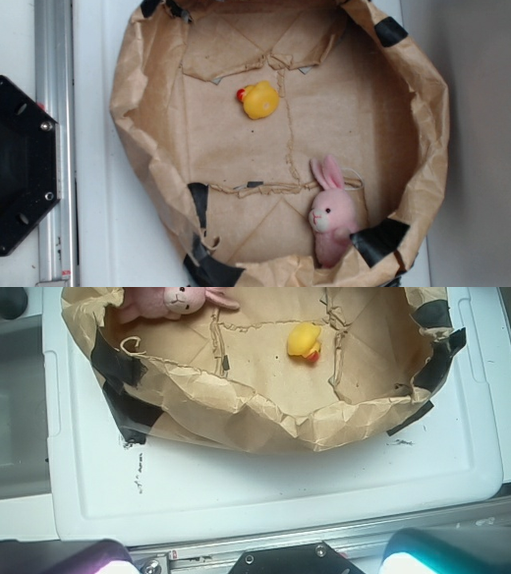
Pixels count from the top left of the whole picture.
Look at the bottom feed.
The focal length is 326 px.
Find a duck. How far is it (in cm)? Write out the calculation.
Position in the image: (305, 340)
Edges: (303, 322), (303, 360)
Span in the image = 360 - 322 = 38 px
True span: about 3.2 cm
Depth = focal length * true span / span in the image = 326 * 3.2 / 38 = 27.5 cm
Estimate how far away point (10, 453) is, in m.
0.308
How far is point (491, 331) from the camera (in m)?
0.287
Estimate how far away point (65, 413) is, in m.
0.298
